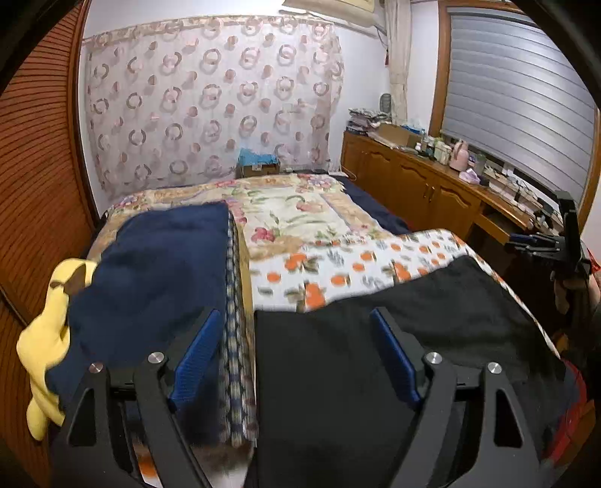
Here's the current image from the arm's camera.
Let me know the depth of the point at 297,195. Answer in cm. 118.7 centimetres.
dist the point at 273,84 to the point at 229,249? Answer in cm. 195.7 centimetres.
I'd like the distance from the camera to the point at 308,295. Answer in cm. 31.3 centimetres.
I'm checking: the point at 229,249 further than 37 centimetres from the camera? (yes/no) No.
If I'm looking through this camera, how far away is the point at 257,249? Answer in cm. 80.2 centimetres.
